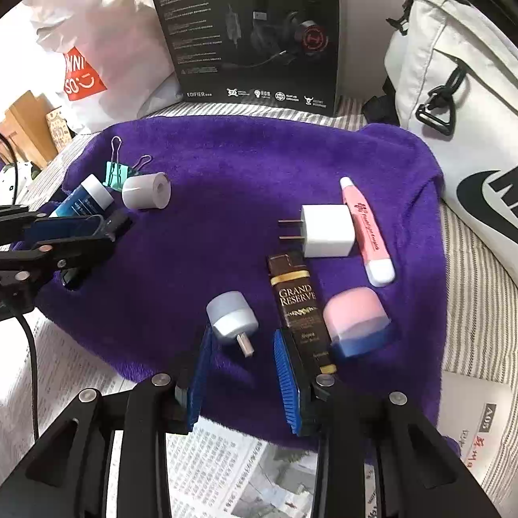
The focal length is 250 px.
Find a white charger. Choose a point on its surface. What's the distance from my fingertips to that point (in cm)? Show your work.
Where the fingertips would meet: pixel (245, 338), depth ≈ 12.9 cm
White charger: pixel (328, 232), depth ≈ 13.0 cm
Ahead = object depth − fingertip depth = 13.0 − 12.9 = 0.1 cm
Right of the fingertips ≈ 4.6 cm
Down from the fingertips ≈ -5.8 cm
Straight-line distance = √(ahead² + right² + down²) = √(0.1² + 4.6² + (-5.8)²) = 7.4 cm
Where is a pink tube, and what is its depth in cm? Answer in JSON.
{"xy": [378, 265], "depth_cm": 13.1}
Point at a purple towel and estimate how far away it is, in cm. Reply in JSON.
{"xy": [241, 175], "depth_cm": 19.2}
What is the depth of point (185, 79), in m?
0.248
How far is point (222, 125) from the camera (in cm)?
19.1
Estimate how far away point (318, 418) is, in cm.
6.6
